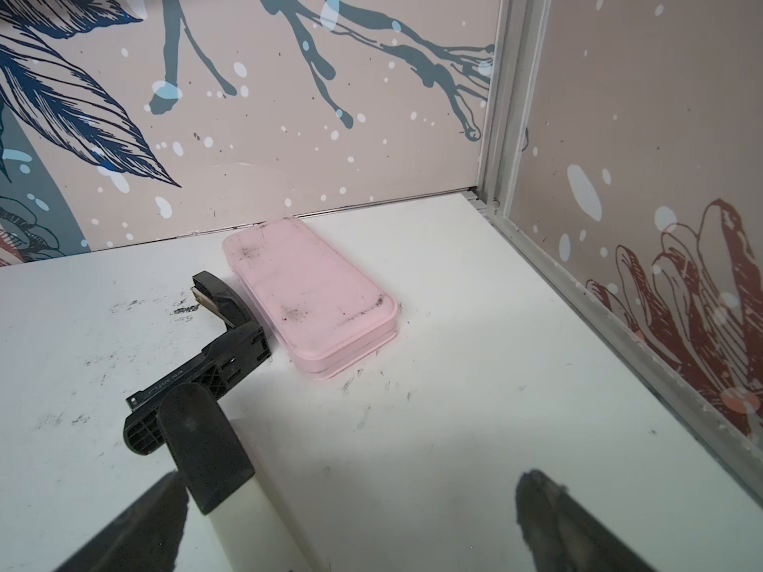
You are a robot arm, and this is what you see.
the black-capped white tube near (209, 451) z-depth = 154 mm
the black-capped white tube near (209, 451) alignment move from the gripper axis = left 65 mm / down 42 mm
